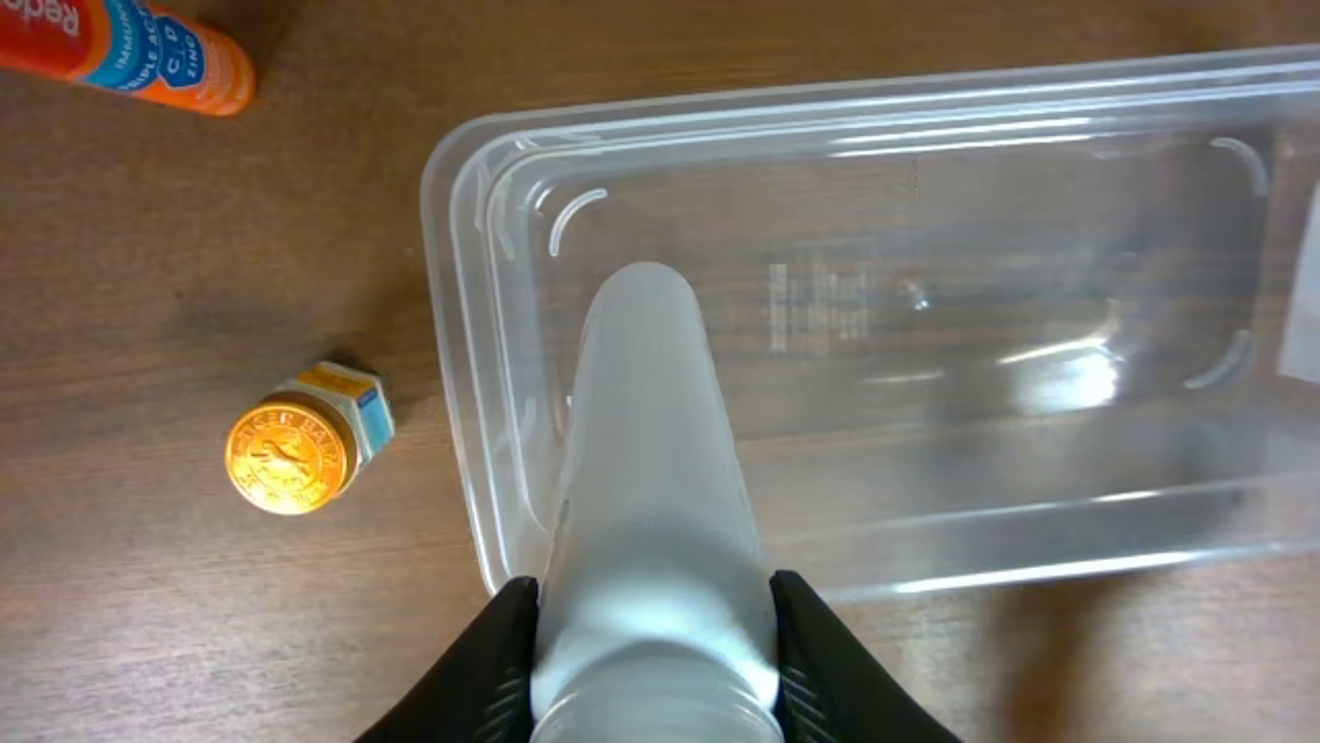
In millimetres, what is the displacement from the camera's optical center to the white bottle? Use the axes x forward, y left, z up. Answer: (75, 1, -33)
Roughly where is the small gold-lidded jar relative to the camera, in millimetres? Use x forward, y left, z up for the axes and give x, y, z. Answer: (212, 111, -19)
